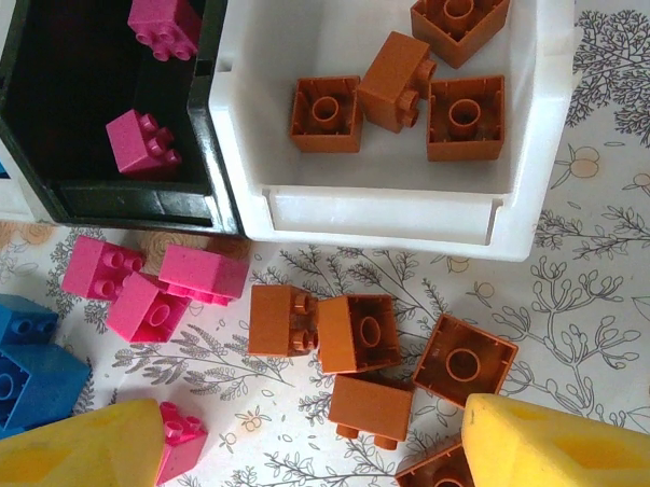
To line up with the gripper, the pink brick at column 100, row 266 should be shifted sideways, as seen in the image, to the right.
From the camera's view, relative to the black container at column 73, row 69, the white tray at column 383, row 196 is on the right.
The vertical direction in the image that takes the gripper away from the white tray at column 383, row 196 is down.
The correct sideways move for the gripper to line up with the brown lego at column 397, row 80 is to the right.
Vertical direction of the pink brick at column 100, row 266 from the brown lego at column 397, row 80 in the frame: down
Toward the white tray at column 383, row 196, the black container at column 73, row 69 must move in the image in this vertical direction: down.
